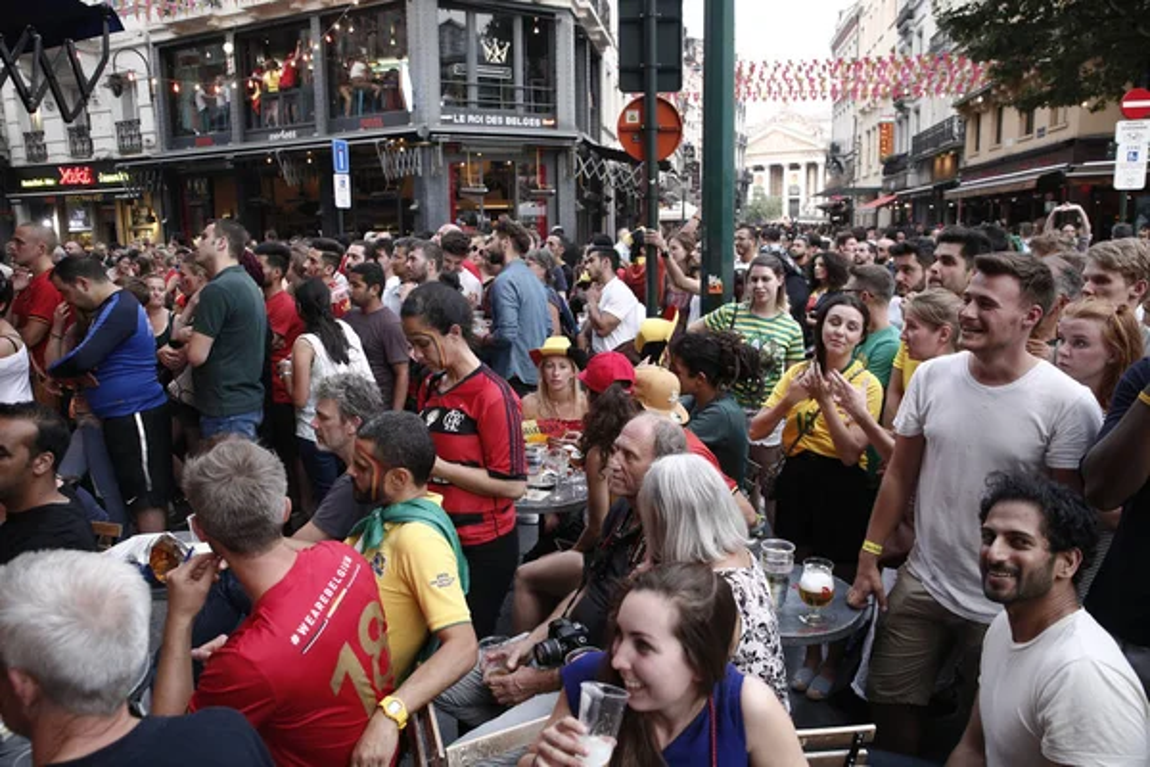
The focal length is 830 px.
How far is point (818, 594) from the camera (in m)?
3.115
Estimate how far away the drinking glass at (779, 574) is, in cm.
312.1
